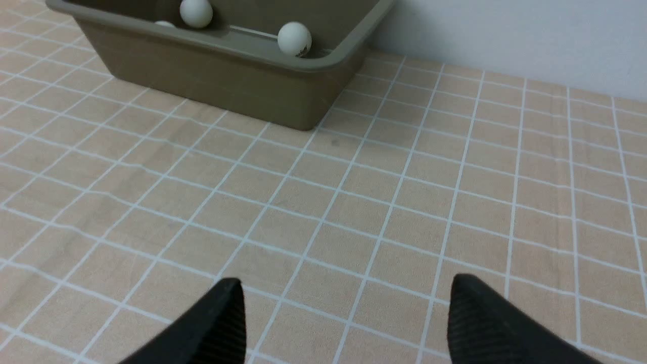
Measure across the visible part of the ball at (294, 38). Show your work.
Actual span ≈ 3.9 cm
Endpoints: (278, 36), (311, 41)
Span in the image = √((311 − 278)² + (41 − 36)²) = 33 px
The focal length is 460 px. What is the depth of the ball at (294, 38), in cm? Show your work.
Depth = focal length × actual span ÷ span in the image = 460 × 3.9 ÷ 33 = 54.4 cm
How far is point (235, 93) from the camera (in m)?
0.439
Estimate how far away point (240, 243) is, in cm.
34.4
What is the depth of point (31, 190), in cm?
37.4
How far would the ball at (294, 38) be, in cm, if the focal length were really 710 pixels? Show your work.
Depth = focal length × actual span ÷ span in the image = 710 × 3.9 ÷ 33 = 83.9 cm
